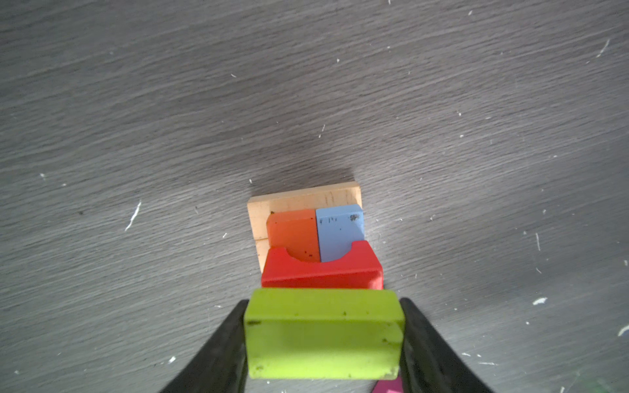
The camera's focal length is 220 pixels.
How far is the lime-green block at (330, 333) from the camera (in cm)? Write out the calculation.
True span ~ 5.9 cm
Opposite edges: (245, 333), (403, 334)
Span in the image = sqrt((403 - 245)**2 + (334 - 333)**2) = 158 px
Distance = focal length * true span / span in the image = 220 * 5.9 / 158 = 8.2 cm
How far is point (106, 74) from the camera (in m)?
0.132
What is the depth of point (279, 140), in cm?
14.9
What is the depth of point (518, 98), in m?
0.156
